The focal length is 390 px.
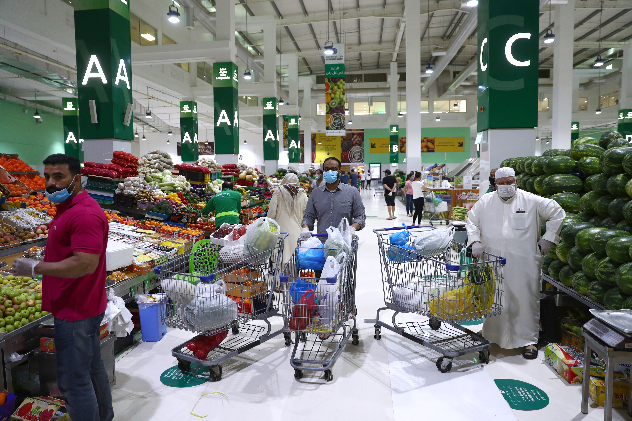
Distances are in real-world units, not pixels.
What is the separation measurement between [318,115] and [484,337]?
31253mm

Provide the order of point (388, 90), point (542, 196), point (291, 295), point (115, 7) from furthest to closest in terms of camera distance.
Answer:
point (388, 90) > point (115, 7) > point (542, 196) > point (291, 295)

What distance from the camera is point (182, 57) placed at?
12.4 metres

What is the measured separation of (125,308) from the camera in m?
3.18

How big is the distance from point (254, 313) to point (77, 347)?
1.36 m

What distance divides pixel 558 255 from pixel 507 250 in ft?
2.09

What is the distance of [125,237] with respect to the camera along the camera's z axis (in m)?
4.59

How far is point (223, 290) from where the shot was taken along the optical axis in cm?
301

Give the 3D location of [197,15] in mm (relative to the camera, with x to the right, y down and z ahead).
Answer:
(-4257, -7008, 13969)

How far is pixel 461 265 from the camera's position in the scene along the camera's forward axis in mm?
2879

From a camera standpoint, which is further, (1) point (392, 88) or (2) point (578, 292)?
(1) point (392, 88)

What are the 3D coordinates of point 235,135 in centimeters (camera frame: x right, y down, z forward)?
(-266, -249, 1290)

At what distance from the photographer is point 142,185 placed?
19.8ft

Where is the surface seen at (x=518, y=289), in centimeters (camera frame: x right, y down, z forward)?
(181, 71, 346)

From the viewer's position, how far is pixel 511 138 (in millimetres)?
5715

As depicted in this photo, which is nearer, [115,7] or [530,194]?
[530,194]

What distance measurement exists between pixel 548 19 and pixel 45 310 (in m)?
21.8

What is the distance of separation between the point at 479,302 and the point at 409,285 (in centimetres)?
57

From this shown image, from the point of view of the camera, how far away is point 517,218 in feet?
11.3

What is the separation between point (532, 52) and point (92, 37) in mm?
7100

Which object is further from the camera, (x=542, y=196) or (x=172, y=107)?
(x=172, y=107)

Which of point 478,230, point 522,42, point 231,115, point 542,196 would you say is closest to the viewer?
point 478,230

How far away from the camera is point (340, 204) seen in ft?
13.5
